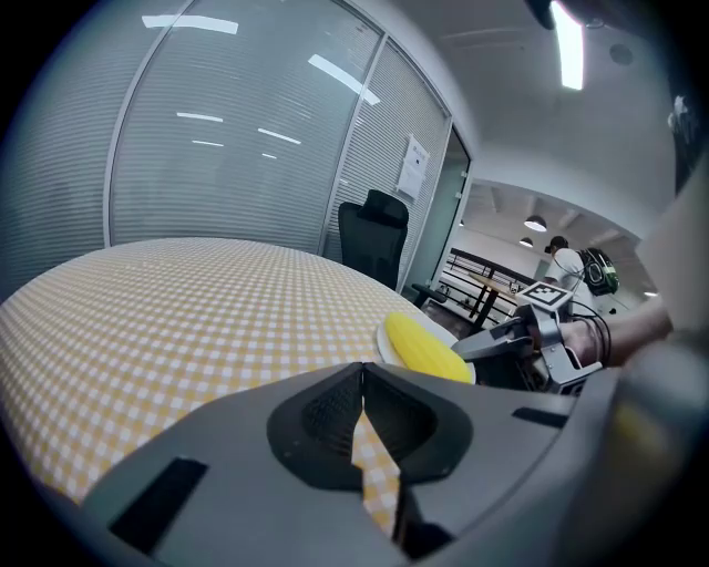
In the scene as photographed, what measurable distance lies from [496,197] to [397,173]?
2520mm

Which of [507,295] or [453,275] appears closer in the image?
[507,295]

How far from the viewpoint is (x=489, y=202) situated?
2.42 m

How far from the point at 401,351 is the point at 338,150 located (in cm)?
102.3

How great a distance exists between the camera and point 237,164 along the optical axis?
535mm

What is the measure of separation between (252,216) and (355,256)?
56.4cm

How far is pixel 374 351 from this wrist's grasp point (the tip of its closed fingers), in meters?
0.13

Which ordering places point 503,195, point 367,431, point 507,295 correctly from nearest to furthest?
point 367,431 → point 507,295 → point 503,195

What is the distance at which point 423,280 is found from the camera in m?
2.39

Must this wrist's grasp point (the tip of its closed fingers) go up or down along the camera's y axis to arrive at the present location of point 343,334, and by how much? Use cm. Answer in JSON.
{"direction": "down", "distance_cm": 2.5}

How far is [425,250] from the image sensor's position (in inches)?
85.62

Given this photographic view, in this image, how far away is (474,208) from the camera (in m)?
2.65

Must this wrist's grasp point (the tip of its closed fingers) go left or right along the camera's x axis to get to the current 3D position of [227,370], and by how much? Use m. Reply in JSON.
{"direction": "left", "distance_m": 0.138}

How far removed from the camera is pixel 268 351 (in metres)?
0.18

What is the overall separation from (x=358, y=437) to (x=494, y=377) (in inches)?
6.81

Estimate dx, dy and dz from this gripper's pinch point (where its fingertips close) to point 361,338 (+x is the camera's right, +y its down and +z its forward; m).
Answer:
(0.000, 0.031, 0.138)

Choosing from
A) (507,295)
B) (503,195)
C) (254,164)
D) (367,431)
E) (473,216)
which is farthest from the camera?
(473,216)

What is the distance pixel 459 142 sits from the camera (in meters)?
1.53

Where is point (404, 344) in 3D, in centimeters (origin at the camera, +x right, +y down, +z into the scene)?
(6.4, 8.1, 20.7)

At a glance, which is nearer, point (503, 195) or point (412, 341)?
point (412, 341)

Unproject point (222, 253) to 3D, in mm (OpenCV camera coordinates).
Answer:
(-403, -90, 422)

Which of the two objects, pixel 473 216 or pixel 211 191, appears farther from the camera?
pixel 473 216

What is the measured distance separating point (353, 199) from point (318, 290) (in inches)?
32.97

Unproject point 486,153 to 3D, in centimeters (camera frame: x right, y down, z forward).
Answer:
(189.2, -188.1, 168.5)

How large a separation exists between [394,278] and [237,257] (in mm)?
940

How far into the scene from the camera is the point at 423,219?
1582 mm

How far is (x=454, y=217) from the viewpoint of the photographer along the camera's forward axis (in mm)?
2137
